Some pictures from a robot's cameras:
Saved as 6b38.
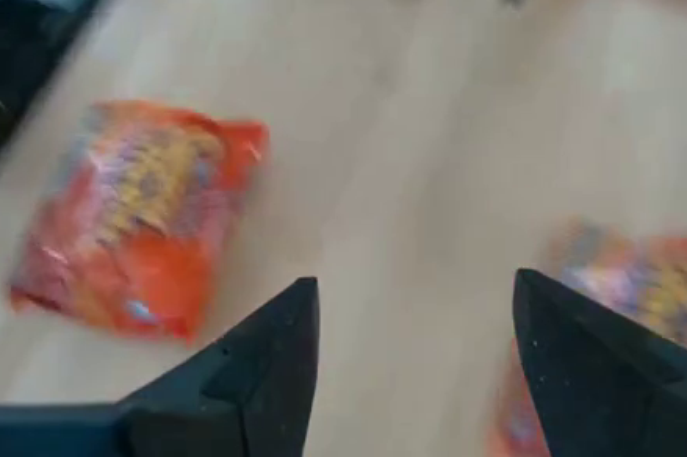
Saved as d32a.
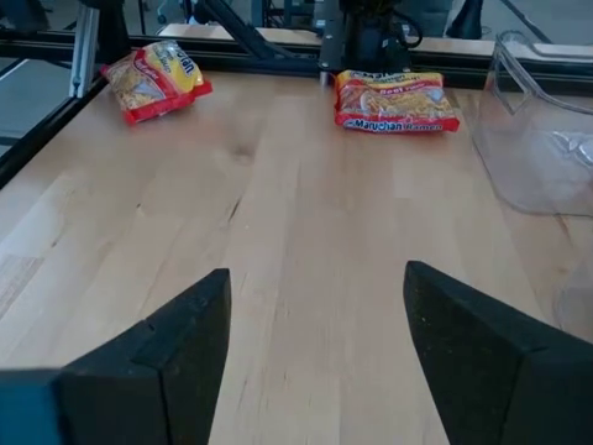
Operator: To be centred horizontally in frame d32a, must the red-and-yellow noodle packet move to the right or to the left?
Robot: Left.
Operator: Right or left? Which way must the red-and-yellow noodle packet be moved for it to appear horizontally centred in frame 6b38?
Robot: Right.
